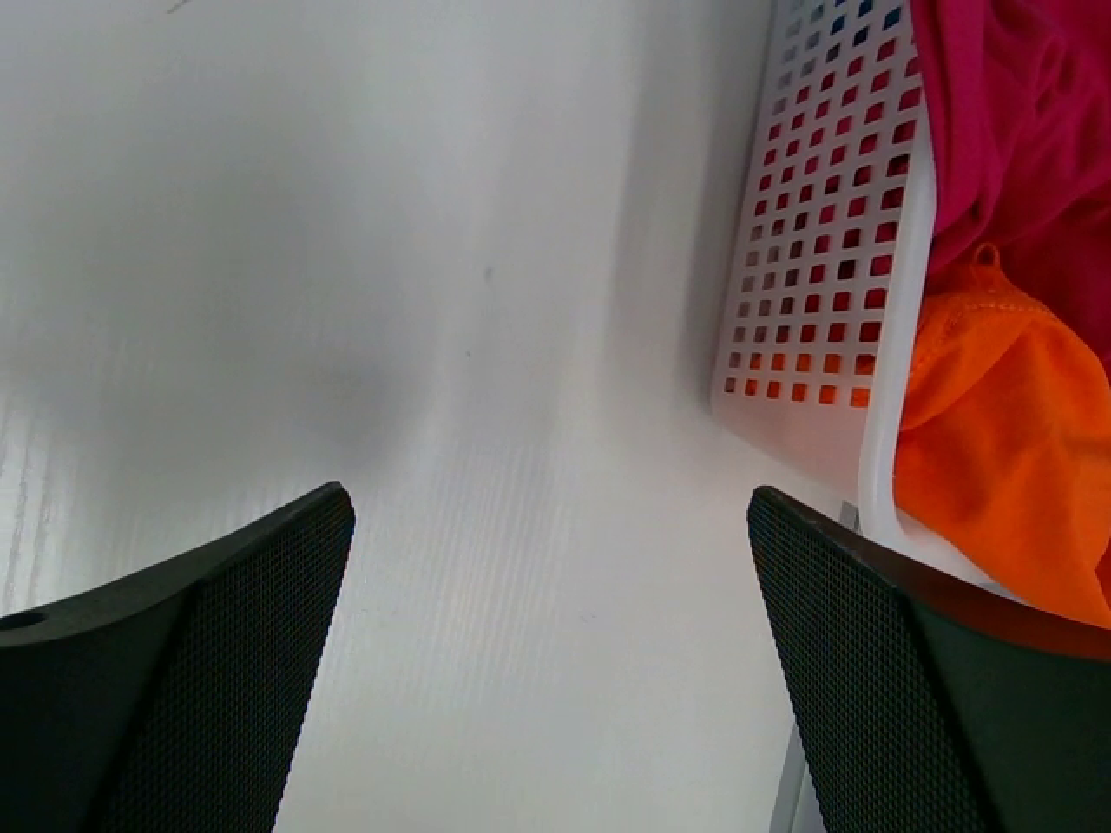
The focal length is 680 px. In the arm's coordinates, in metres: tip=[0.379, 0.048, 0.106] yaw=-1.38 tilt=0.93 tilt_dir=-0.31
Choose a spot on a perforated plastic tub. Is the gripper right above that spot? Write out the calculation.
Perforated plastic tub: pixel (835, 233)
Where the gripper would land: (400, 445)
Error right in the picture ~ 0.128 m
Error up in the picture ~ 0.073 m
Picture right, in the arm's axes = (cos(yaw), sin(yaw)) = (cos(-1.38), sin(-1.38)) = (0.190, -0.982)
Picture up, in the arm's axes = (-sin(yaw), cos(yaw)) = (0.982, 0.190)
Move = error right * picture right + error up * picture up = 0.128 * (0.190, -0.982) + 0.073 * (0.982, 0.190) = (0.096, -0.112) m
Target = tip + move = (0.379, 0.048) + (0.096, -0.112) = (0.475, -0.064) m
Distance to move = sqrt(0.096**2 + (-0.112)**2) = 0.148 m
Lined up (within 0.02 m)? 0.148 >= 0.02, so no
